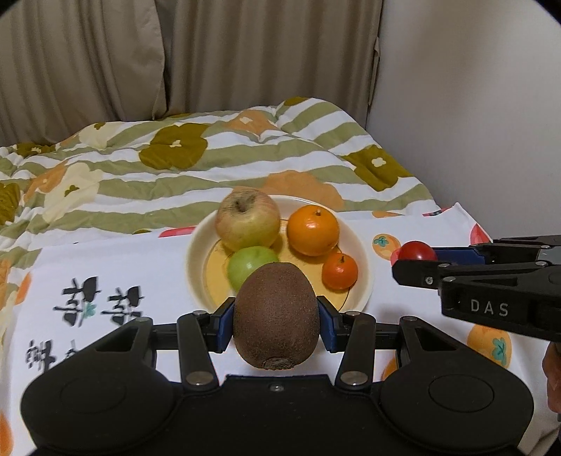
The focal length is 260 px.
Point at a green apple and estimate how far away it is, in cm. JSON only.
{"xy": [246, 260], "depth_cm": 23.8}
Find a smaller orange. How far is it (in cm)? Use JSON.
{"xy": [339, 269], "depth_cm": 26.1}
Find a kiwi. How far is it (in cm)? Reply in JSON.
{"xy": [275, 309], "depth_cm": 12.3}
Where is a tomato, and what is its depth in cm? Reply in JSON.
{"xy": [413, 249], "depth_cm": 17.0}
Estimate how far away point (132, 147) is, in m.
0.833
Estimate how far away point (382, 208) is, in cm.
66.1
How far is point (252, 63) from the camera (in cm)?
101.5
